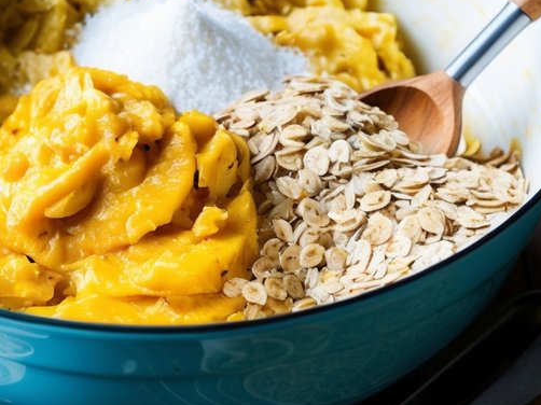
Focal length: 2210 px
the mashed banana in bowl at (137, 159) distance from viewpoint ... 0.799 meters.
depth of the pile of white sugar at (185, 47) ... 0.852 meters.
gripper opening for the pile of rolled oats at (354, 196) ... 0.097 meters.
